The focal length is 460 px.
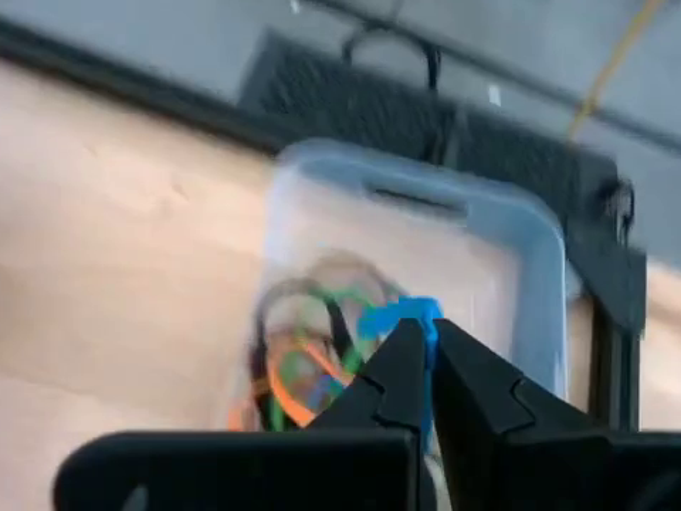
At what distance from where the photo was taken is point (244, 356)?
0.247 metres

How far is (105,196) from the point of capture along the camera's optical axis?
26.6 cm

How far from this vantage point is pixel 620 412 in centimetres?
25.0

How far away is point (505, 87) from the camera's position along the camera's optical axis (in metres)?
1.511

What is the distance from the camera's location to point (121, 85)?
0.275 metres

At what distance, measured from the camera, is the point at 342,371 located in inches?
7.88

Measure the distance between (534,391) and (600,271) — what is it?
0.246 metres

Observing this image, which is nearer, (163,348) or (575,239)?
(163,348)

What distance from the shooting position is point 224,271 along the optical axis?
0.859 feet

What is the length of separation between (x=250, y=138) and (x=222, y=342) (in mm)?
121

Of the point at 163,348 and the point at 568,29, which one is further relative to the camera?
the point at 568,29

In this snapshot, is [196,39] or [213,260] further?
[196,39]

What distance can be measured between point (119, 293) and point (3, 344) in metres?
0.054

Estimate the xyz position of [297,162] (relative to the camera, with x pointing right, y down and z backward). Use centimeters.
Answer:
(-2.6, -5.8, -29.1)

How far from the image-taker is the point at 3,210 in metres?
0.255

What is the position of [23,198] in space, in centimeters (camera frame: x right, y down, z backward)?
(-16.9, -3.1, -25.9)

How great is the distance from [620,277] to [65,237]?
0.323 meters
